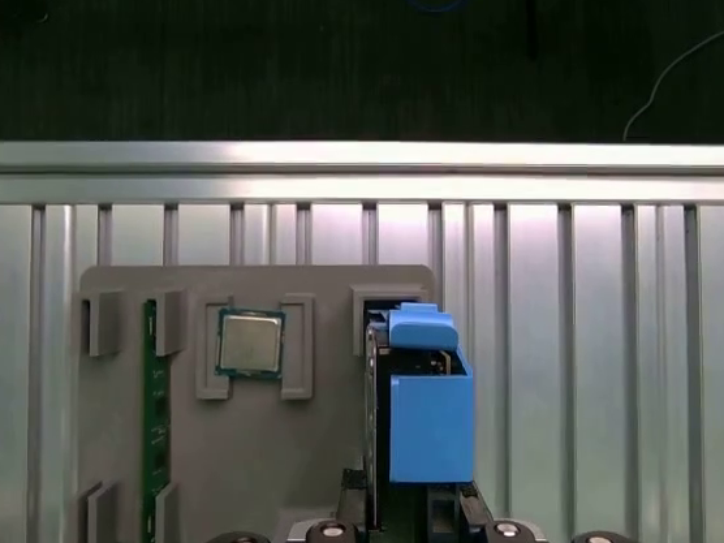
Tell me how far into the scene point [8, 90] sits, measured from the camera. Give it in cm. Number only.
113
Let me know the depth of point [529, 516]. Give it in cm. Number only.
31
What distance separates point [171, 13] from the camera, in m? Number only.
1.12
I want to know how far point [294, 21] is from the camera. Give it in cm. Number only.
111
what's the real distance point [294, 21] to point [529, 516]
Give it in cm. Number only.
109
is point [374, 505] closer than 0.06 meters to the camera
nope
